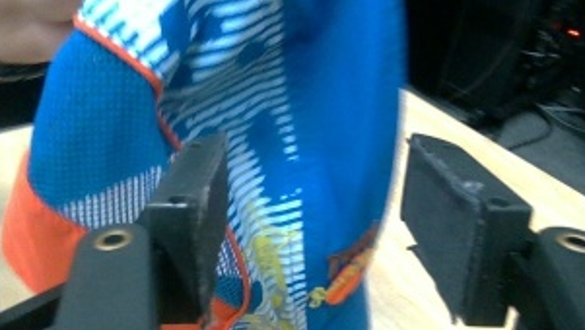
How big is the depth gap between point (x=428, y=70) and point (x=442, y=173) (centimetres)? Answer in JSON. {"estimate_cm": 161.0}
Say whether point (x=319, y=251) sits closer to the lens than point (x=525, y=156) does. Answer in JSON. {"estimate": true}
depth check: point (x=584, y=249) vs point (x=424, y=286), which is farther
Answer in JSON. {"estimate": "point (x=424, y=286)"}
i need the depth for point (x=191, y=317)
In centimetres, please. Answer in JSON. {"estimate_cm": 7.8}
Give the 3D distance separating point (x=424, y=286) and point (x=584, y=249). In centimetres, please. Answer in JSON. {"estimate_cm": 35.1}
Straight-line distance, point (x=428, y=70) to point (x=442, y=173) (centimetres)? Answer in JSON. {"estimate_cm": 173.2}
